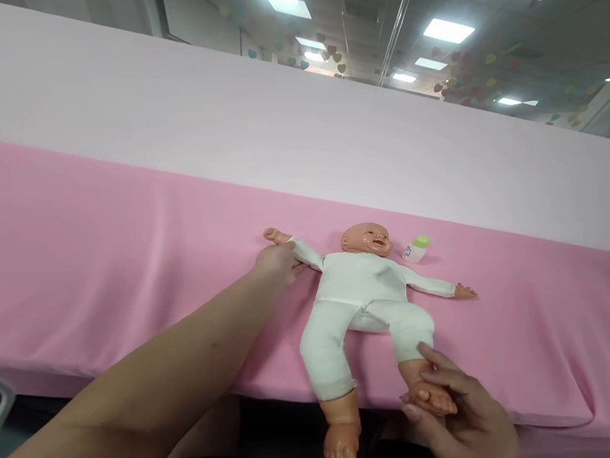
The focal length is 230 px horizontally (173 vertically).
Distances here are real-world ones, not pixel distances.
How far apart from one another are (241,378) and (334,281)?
0.209 meters

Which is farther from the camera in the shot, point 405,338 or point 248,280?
point 248,280

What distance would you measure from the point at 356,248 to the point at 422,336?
0.255 metres

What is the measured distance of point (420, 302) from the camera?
420 millimetres

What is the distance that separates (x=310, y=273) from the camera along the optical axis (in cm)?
46.6

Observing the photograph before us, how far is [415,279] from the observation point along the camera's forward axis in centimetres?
42.8

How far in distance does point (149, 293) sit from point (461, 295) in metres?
0.589

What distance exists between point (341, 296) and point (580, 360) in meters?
0.468

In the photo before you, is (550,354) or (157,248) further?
(157,248)

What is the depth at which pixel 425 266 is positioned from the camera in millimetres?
533

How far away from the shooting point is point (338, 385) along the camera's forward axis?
0.247 metres

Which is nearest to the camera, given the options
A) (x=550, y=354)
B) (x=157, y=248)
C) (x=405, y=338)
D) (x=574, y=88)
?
(x=405, y=338)

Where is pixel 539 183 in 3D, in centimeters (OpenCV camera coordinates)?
(96.2, -25.0, 79.1)

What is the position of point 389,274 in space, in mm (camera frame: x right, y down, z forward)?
(161, 117, 407)

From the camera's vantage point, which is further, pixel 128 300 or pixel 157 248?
pixel 157 248

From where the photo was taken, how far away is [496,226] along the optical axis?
3.101 feet

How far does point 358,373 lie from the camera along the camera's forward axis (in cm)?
29.6

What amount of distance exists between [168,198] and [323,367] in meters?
0.715

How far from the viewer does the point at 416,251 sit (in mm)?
532

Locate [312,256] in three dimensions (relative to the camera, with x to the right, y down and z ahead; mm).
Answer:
(18, 76, 473)

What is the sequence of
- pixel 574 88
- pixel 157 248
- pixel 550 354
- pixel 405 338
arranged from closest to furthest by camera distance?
1. pixel 405 338
2. pixel 550 354
3. pixel 157 248
4. pixel 574 88

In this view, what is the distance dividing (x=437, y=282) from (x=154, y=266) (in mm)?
562

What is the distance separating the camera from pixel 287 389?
0.927ft
